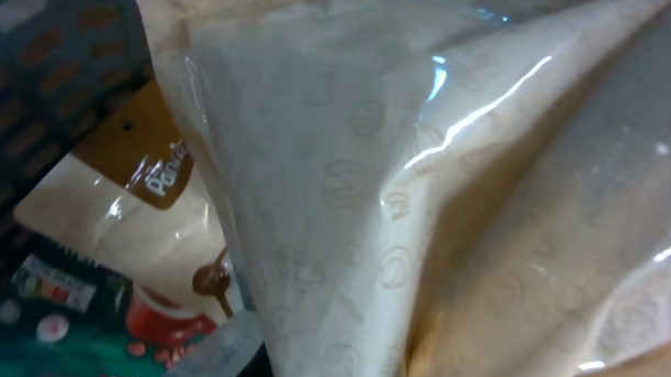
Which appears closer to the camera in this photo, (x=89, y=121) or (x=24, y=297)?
(x=24, y=297)

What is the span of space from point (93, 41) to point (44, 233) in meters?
0.117

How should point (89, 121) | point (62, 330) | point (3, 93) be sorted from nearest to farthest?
point (3, 93)
point (62, 330)
point (89, 121)

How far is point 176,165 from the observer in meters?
0.231

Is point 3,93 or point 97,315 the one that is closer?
point 3,93

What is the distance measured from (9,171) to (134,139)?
0.071 m

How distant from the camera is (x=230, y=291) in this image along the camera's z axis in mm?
240

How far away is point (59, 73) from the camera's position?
208 mm

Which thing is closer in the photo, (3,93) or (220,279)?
(3,93)

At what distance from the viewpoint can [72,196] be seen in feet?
0.683

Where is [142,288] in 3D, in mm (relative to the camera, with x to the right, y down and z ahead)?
(-122, 63, 226)

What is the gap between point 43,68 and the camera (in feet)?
0.646

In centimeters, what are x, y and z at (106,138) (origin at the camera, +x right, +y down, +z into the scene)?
(-13.9, -3.0, 21.6)

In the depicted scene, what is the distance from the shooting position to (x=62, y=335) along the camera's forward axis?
0.680ft

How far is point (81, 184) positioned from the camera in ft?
0.688

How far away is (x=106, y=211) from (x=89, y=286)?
4.6 centimetres

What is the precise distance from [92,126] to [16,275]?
107 mm

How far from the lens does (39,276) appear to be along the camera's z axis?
20.6cm

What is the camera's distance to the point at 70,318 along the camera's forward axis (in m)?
0.209

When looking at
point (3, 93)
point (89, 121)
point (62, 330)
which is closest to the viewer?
point (3, 93)

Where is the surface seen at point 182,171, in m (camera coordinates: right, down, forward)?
(-0.099, -0.011, 0.232)

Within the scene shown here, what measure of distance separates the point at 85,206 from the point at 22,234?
0.136ft

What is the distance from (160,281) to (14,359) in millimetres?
82
